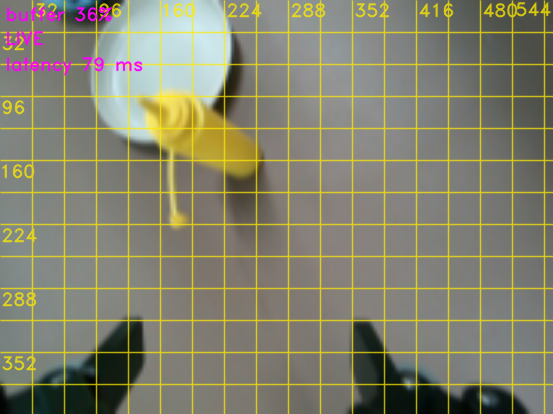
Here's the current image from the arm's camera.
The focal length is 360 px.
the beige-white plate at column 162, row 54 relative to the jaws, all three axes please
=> The beige-white plate at column 162, row 54 is 128 mm to the left, 207 mm up and 310 mm forward.
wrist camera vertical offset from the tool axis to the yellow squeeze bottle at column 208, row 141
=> 91 mm up in the tool frame.
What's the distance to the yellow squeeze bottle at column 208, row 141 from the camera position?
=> Roughly 288 mm from the viewpoint.
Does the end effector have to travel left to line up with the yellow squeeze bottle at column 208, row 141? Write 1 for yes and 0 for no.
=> 1
